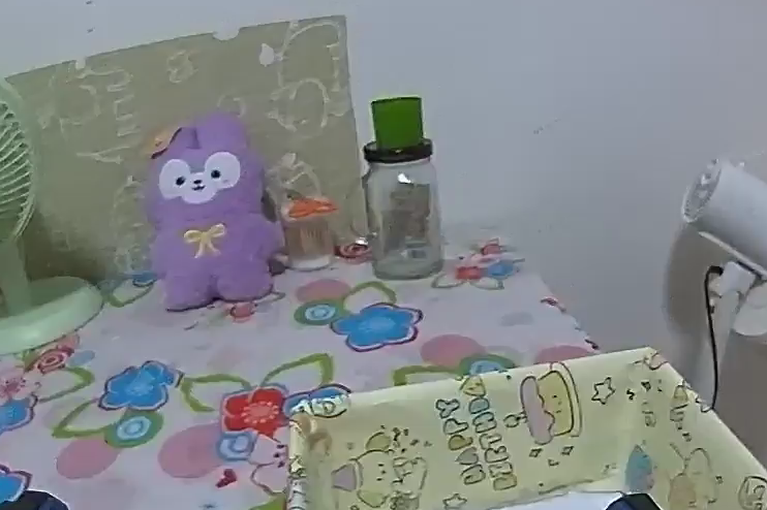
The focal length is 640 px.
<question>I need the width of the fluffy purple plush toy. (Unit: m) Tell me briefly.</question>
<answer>About 0.125m.</answer>
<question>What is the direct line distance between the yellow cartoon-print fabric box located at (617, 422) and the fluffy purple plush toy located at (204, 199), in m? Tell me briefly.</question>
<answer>Straight line: 0.478m.</answer>
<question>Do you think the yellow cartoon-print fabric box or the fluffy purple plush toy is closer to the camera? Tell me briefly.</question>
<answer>the yellow cartoon-print fabric box</answer>
